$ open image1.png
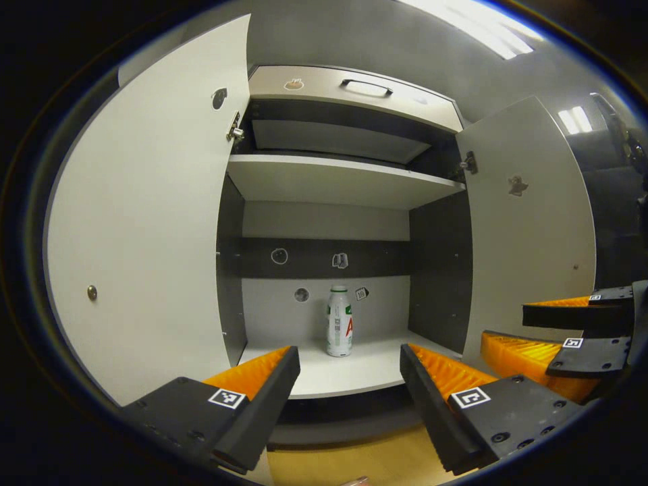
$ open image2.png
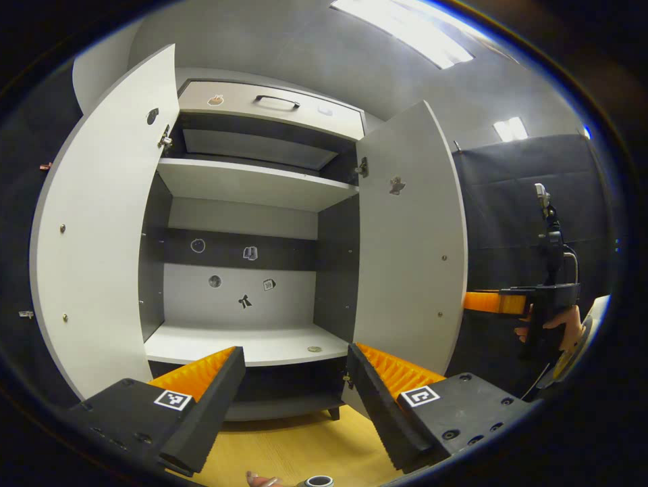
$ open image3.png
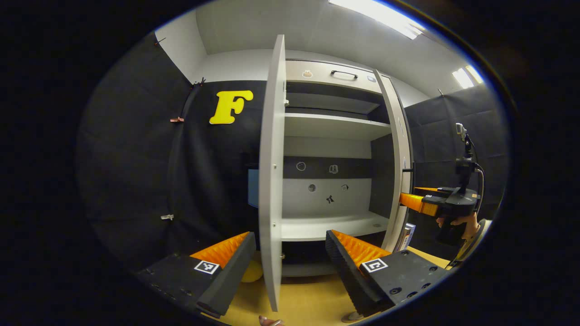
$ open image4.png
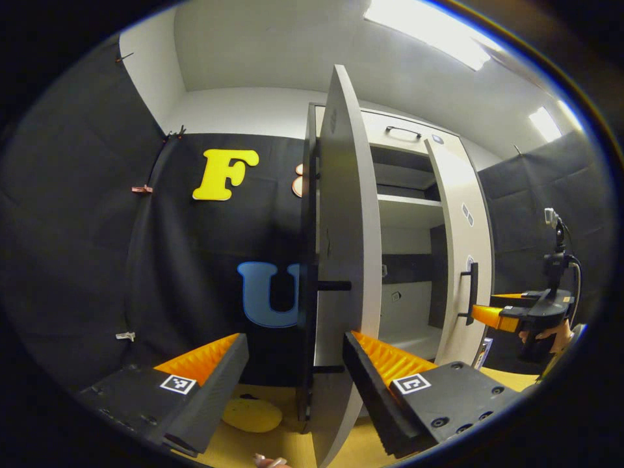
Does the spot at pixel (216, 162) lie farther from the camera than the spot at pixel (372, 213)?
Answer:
yes
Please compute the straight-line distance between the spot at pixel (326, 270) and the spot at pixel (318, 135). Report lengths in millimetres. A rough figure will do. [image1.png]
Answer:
401 millimetres
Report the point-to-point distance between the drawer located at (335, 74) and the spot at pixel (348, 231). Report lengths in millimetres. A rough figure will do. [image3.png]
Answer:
677 millimetres
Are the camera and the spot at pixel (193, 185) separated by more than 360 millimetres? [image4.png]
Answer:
yes
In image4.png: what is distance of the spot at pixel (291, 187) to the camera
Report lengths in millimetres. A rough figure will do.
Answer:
874 millimetres
